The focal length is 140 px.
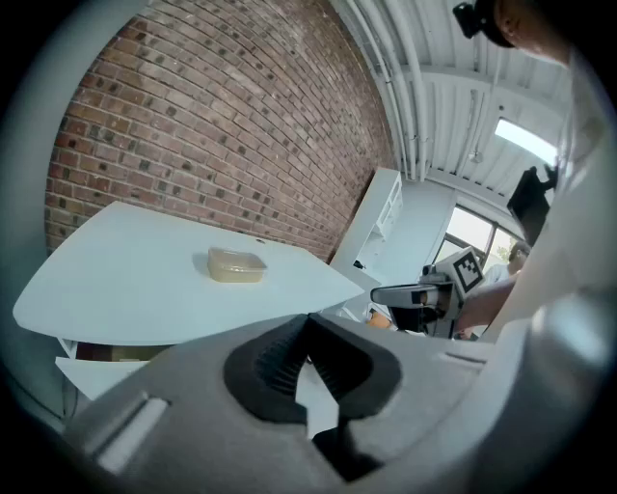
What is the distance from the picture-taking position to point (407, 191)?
95.69 inches

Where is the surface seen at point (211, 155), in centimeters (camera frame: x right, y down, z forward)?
(-43.0, -39.0, 51.6)

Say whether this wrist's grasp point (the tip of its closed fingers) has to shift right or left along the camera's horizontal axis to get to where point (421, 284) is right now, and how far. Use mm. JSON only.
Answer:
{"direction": "right", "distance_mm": 195}

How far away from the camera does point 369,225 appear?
1.497 meters

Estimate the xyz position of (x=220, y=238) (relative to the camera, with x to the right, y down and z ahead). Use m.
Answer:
(-0.382, -0.022, 0.573)

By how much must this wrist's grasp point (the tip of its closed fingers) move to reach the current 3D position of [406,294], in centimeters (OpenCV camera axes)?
(14.1, 2.5, 8.3)

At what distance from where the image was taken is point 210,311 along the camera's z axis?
0.760 feet

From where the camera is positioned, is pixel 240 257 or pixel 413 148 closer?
pixel 240 257

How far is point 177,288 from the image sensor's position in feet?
0.753

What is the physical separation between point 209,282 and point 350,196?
148.9 centimetres

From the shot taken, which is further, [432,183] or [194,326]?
[432,183]

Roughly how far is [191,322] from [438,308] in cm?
40.3

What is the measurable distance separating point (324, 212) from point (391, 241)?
1.829m

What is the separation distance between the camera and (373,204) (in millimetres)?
1508

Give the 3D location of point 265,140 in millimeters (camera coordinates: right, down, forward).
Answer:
(-225, -539, 649)

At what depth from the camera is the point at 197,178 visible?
1.704 ft

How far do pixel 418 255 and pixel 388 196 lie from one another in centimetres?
149.4

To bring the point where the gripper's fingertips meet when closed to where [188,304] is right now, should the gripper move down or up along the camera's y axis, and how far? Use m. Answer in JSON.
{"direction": "down", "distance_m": 0.059}

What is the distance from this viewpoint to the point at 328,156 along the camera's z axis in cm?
100.6

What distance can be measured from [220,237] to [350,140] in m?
1.252

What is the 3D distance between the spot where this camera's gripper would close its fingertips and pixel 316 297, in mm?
422

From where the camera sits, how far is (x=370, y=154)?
55.79 inches

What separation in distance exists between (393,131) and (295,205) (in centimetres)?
184.1

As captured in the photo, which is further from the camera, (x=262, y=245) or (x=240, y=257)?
(x=262, y=245)

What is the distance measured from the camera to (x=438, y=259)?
7.031 ft

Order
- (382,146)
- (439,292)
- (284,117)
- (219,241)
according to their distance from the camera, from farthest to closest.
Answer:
(382,146)
(284,117)
(219,241)
(439,292)

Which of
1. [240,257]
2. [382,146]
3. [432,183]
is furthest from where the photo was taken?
[432,183]
